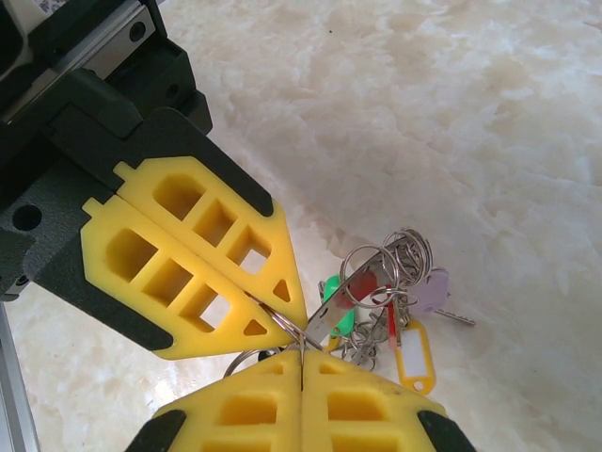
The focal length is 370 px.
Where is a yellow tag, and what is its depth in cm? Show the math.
Position in the image: (415, 363)
Edge pixels: (396, 360), (430, 354)
Apparent size = sqrt((430 - 396)^2 + (360 - 354)^2) = 35 px
Actual size: about 2.2 cm
Distance = focal length * actual size / apparent size = 370 * 2.2 / 35 = 23.3 cm
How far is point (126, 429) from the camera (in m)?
0.266
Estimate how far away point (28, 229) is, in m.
0.087
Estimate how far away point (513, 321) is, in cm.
24.0
